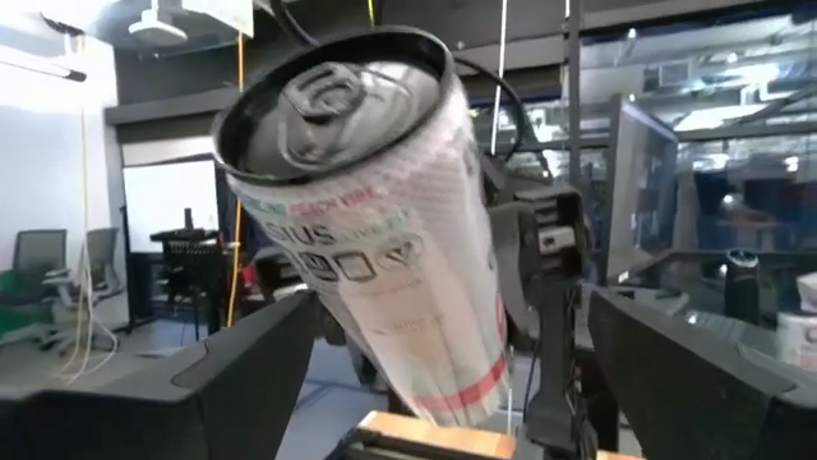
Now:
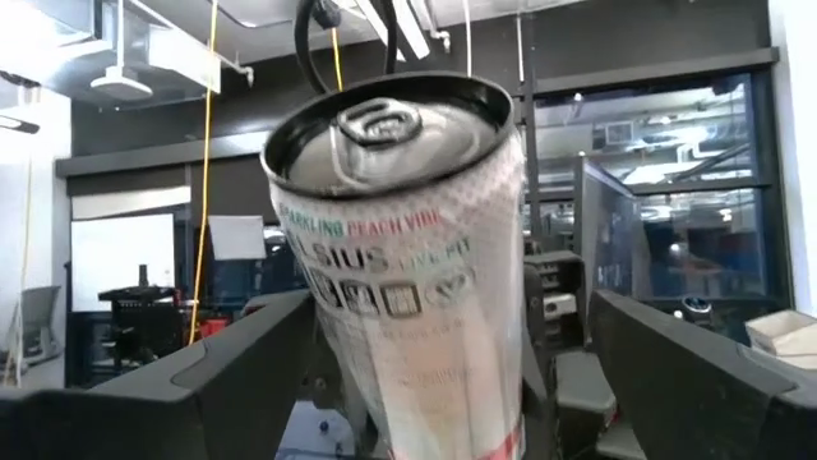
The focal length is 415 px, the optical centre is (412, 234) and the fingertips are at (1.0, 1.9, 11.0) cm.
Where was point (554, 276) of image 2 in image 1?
[551, 211]
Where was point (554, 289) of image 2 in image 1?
[552, 223]
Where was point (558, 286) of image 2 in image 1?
[556, 220]
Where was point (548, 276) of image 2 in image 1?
[543, 212]
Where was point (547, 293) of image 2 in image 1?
[543, 227]
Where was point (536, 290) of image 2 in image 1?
[530, 227]
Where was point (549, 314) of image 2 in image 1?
[547, 248]
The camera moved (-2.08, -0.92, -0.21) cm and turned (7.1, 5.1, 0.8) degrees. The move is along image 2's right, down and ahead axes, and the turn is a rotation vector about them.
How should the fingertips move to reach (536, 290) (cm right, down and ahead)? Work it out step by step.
Same point in image 1: (530, 227)
Lens distortion: small
With the camera's turn undone = (530, 227) rotated by (-7.1, -5.1, -0.8) degrees = (492, 277)
Disparity in x = 492 - 536 = -44 px
Pixels from centre = 492 - 412 = 80 px
Depth = (focal length * move right - pixels from centre * move ahead) / disparity = (415 * (-2.08) - 80 * (-0.21)) / (-44) = (-863.2 - (-16.8)) / (-44) = -846.4 / (-44) = 19.2 cm
Right of the camera = (x - centre x) * depth / focal length = (536 - 412) * 19.2 / 415 = 5.7 cm
Down from the camera = (y - centre y) * depth / focal length = (290 - 234) * 19.2 / 415 = 2.6 cm
Offset = (right, down, depth) - fingertips = (5.7, 2.6, 19.2) - (1.0, 1.9, 11.0) = (4.7, 0.7, 8.2) cm
If I closed now, would that point be between the fingertips? no
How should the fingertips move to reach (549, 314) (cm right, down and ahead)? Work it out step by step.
Same point in image 1: (547, 248)
Lens distortion: small
With the camera's turn undone = (547, 248) rotated by (-7.1, -5.1, -0.8) degrees = (509, 297)
Disparity in x = 509 - 549 = -40 px
Pixels from centre = 509 - 412 = 97 px
Depth = (focal length * move right - pixels from centre * move ahead) / disparity = (415 * (-2.08) - 97 * (-0.21)) / (-40) = (-863.2 - (-20.37)) / (-40) = -842.83 / (-40) = 21.1 cm
Right of the camera = (x - centre x) * depth / focal length = (549 - 412) * 21.1 / 415 = 7.0 cm
Down from the camera = (y - centre y) * depth / focal length = (314 - 234) * 21.1 / 415 = 4.1 cm
Offset = (right, down, depth) - fingertips = (7.0, 4.1, 21.1) - (1.0, 1.9, 11.0) = (6.0, 2.2, 10.1) cm
If I closed now, would that point be between the fingertips? no
